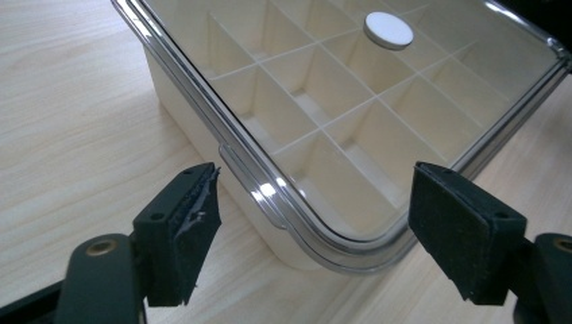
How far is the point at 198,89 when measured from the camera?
13.5 centimetres

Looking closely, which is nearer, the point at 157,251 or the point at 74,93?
the point at 157,251

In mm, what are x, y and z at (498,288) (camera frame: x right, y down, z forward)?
(50, 30, 68)

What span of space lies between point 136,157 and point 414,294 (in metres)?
0.20

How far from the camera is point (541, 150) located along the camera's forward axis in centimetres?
30.2

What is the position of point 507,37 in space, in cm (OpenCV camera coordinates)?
(20.3, -11.5, 26.6)

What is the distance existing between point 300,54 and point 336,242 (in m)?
0.16

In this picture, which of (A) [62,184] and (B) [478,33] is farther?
(B) [478,33]

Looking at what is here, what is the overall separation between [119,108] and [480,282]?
0.23 meters

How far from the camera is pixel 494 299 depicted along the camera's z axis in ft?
0.23

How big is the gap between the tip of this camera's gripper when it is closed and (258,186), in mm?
22

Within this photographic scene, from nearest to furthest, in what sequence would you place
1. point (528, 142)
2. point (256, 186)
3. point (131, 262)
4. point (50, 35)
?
point (131, 262), point (256, 186), point (50, 35), point (528, 142)

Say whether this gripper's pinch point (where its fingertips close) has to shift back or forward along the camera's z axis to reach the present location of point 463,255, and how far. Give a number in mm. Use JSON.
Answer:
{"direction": "back", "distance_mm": 40}

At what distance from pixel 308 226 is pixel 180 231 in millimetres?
55

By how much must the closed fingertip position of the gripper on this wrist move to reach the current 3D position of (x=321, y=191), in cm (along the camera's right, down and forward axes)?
(1.5, 1.3, 9.2)

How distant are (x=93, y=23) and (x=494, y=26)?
361 mm

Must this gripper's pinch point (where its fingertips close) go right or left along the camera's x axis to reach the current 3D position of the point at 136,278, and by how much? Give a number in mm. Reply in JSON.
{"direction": "left", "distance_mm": 39}

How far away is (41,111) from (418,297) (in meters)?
0.28

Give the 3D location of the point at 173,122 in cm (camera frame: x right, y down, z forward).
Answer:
(-8.3, -3.0, 21.6)

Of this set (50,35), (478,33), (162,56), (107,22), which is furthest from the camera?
(478,33)

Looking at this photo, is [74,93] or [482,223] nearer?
[482,223]

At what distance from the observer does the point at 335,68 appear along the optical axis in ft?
0.73

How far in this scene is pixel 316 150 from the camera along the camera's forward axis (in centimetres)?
18.9

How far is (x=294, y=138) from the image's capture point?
0.20 m

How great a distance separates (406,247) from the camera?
0.385 ft

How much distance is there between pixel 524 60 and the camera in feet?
0.85

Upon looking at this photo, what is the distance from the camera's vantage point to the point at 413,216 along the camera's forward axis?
10.2 cm
